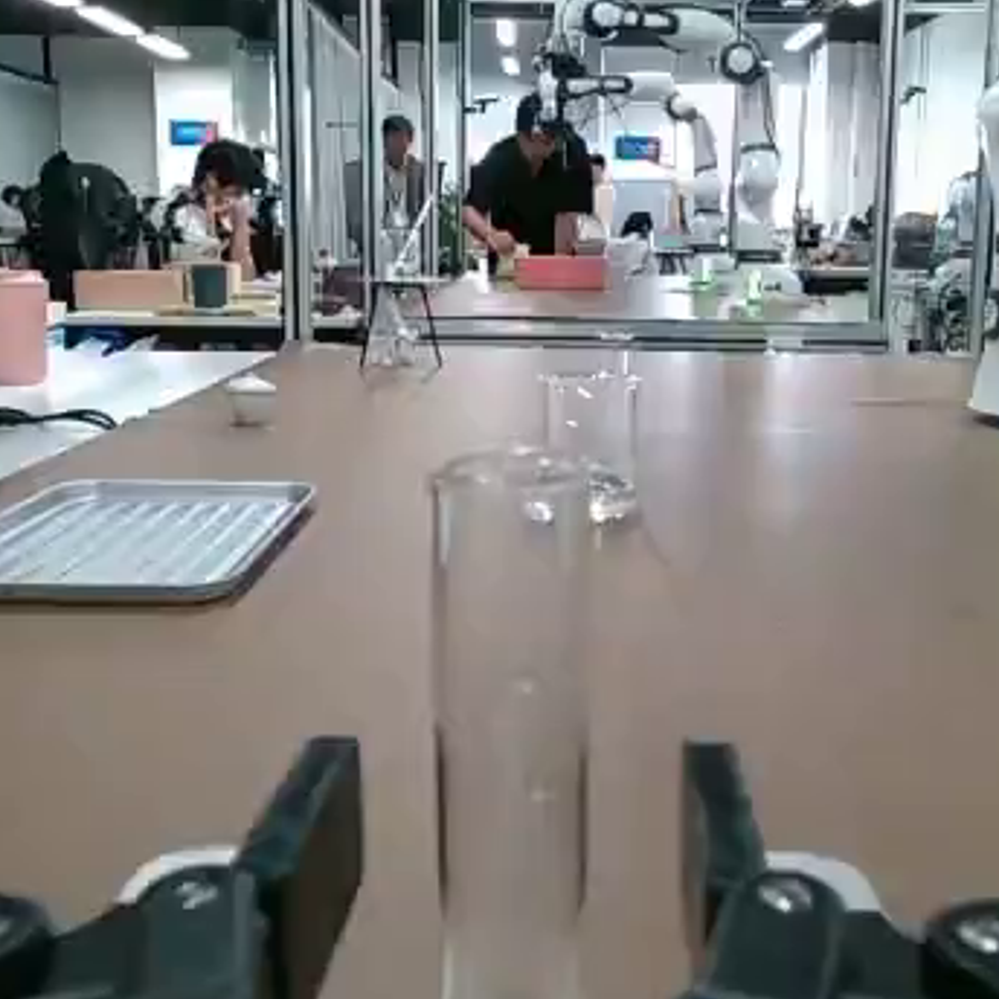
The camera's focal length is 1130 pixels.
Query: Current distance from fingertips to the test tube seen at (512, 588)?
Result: Approximately 4 cm
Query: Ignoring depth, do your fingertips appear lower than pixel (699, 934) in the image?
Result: No
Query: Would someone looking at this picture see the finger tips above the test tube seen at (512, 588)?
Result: No
